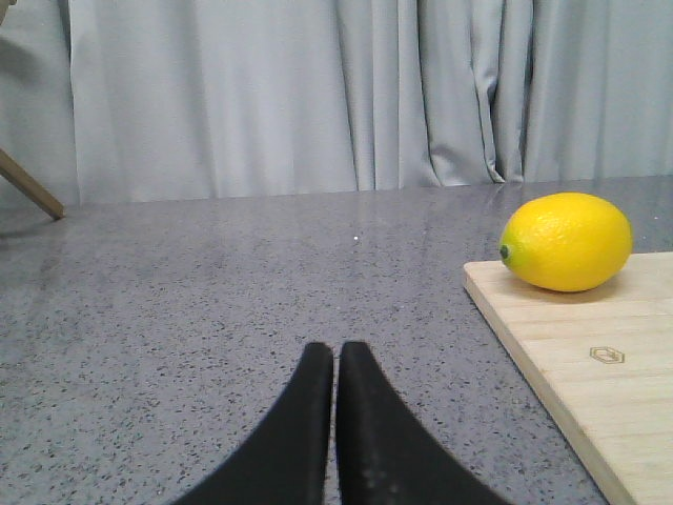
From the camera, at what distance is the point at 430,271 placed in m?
0.437

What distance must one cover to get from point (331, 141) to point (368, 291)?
339 millimetres

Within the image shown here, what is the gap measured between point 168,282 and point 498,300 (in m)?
0.267

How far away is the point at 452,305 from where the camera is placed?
1.227 ft

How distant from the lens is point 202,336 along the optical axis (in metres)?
0.349

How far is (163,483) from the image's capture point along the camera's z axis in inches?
8.96

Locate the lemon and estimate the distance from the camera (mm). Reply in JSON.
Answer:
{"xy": [566, 242], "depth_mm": 314}

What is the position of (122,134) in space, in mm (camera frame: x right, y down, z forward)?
(-276, -125, 672)

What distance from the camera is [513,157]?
710 millimetres

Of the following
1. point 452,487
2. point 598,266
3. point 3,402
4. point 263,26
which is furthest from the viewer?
point 263,26

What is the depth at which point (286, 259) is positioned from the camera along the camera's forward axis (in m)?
0.479

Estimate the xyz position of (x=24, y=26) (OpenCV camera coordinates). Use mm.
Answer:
(-374, -245, 626)

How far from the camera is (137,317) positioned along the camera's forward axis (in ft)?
1.246

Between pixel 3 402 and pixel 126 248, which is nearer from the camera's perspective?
pixel 3 402

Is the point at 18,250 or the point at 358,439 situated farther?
the point at 18,250

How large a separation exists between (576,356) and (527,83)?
1.640 feet

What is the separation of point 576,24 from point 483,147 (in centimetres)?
19.0

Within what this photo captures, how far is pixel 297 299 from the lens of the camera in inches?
15.56
